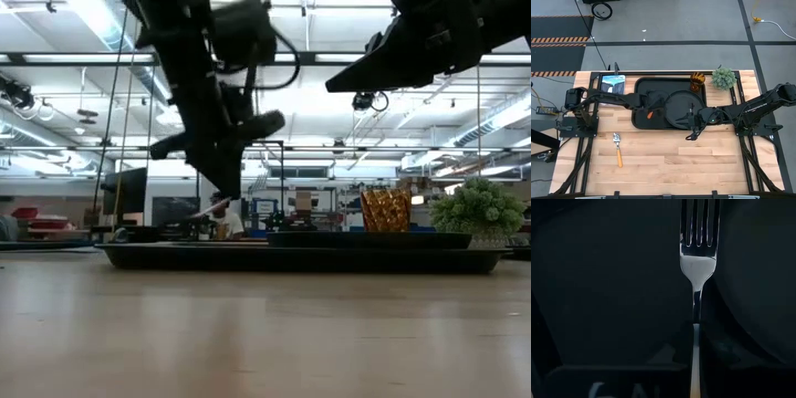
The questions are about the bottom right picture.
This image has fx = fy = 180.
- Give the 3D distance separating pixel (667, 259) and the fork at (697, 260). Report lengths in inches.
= 3.8
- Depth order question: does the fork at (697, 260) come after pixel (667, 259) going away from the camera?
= Nope
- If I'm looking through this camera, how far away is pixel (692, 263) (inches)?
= 4.2
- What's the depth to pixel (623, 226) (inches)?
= 8.4
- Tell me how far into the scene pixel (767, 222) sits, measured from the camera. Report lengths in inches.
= 8.0
